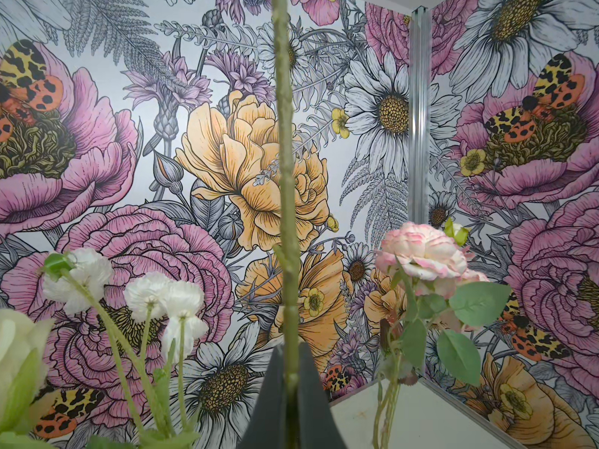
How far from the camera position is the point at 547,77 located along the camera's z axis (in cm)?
49.1

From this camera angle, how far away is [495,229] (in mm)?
595

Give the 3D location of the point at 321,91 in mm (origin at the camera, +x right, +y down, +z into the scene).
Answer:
(49, -293, 582)

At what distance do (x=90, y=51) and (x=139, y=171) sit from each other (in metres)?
0.18

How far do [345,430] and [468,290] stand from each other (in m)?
0.50

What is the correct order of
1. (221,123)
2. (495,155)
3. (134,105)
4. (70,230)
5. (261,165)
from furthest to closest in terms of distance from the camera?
(495,155) > (261,165) > (221,123) > (134,105) > (70,230)

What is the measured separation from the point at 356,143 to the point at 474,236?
363 millimetres

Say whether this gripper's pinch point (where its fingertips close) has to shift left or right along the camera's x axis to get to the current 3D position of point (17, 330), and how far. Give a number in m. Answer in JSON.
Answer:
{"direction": "left", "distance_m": 0.152}

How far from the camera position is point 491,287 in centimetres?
24.4

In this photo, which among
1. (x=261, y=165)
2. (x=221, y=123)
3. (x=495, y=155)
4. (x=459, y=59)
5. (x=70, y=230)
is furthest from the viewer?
(x=459, y=59)

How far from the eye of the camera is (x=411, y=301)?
0.21 metres

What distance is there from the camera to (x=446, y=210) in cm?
68.8

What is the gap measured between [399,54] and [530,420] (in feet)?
2.86

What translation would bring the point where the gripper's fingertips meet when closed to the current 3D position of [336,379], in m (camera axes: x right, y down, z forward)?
(0.098, 0.333, 0.585)

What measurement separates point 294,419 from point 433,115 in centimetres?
79.3

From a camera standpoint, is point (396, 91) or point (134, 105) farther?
point (396, 91)

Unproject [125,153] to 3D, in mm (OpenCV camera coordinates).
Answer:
(-296, -113, 414)

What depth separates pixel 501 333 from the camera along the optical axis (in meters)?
0.61

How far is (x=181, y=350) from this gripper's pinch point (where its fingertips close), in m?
0.21

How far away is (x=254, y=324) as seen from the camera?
1.816 ft

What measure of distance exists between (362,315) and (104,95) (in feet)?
2.37

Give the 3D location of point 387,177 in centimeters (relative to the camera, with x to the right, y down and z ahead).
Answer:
(24.2, -12.2, 70.4)

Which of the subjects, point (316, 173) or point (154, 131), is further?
point (316, 173)

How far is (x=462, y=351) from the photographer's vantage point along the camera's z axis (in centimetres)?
22.2

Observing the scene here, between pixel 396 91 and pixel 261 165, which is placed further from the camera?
pixel 396 91

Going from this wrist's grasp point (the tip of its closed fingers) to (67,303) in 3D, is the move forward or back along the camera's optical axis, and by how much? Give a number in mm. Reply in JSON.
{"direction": "forward", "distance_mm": 170}

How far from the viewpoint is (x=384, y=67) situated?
663mm
